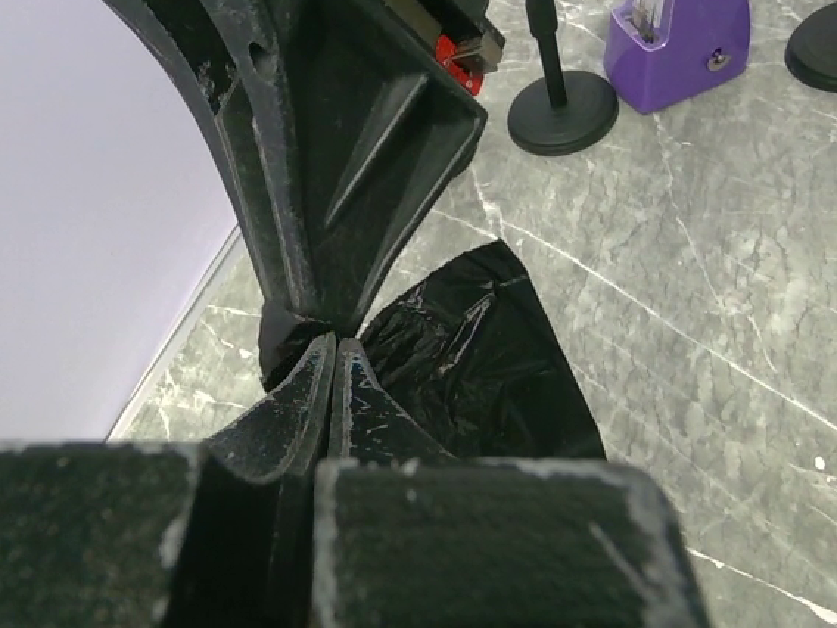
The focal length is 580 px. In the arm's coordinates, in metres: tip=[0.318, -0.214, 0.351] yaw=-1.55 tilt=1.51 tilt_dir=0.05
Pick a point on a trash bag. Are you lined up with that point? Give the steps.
Trash bag: at (464, 351)
Spot straight below the gripper: (555, 565)
Error right in the image ≈ 0.024 m, ignoring height (the point only appears left of the landing spot because of the viewpoint)
Error up in the image ≈ 0.010 m
Image right, in the arm's axes = (cos(yaw), sin(yaw)) = (cos(-1.55), sin(-1.55)) = (0.021, -1.000)
Image up, in the arm's axes = (-sin(yaw), cos(yaw)) = (1.000, 0.021)
Move = error right × image right + error up × image up = 0.024 × (0.021, -1.000) + 0.010 × (1.000, 0.021) = (0.011, -0.024) m
Target = tip + move = (0.318, -0.214) + (0.011, -0.024) = (0.329, -0.238) m
Distance to move = √(0.011² + (-0.024)²) = 0.026 m
Lined up (within 0.02 m)? 0.026 ≥ 0.02, so no
